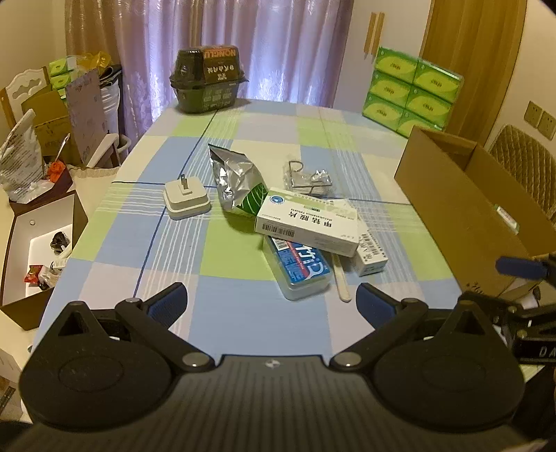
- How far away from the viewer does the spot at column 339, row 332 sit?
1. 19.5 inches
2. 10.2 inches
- 2. 10.2 inches
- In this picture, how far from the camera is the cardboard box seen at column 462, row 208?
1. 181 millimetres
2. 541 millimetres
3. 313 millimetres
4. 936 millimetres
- 3. 313 millimetres
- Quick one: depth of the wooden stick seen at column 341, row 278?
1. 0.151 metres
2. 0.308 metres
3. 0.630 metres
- 2. 0.308 metres
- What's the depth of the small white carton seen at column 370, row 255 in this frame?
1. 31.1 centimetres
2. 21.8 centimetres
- 1. 31.1 centimetres
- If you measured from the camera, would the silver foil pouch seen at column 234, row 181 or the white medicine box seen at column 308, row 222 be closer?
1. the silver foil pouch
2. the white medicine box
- 2. the white medicine box
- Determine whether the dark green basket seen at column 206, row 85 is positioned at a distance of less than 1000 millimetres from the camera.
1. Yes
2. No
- 1. Yes
